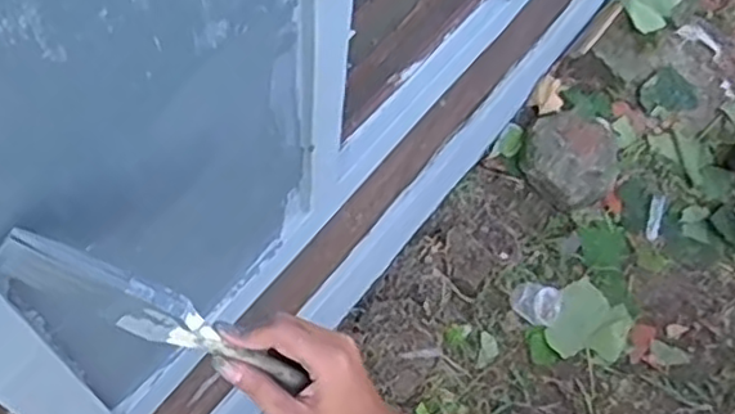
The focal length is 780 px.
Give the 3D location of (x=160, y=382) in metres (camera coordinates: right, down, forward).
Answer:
(-0.213, 0.181, 0.795)

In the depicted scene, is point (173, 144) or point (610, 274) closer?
point (173, 144)

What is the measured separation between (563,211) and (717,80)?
550mm

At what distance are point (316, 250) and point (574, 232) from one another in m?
0.733

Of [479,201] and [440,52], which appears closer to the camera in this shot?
[440,52]

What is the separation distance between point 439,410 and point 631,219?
23.28 inches

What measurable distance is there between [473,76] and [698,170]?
714mm

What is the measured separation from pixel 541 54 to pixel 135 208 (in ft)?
4.243

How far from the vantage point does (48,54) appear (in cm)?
39.3

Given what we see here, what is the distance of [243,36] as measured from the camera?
1.796 feet

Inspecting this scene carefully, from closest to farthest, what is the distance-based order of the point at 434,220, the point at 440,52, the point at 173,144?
the point at 173,144
the point at 440,52
the point at 434,220

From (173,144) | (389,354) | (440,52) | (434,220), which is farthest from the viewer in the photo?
(434,220)

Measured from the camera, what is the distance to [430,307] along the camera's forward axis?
1.520m

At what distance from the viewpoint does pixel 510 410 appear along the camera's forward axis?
1.490 meters

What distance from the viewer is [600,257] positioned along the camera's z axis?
5.369 feet

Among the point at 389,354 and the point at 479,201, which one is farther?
the point at 479,201

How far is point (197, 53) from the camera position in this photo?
50.8cm

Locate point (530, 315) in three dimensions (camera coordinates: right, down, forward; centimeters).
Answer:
(32.3, 21.5, 156.5)

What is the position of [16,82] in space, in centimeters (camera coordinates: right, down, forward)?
(-17.8, -6.3, 38.7)

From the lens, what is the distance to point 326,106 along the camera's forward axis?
0.749 m

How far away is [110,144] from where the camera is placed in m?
0.489

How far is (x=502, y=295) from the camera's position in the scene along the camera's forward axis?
5.148 feet

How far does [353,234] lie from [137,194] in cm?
61.1
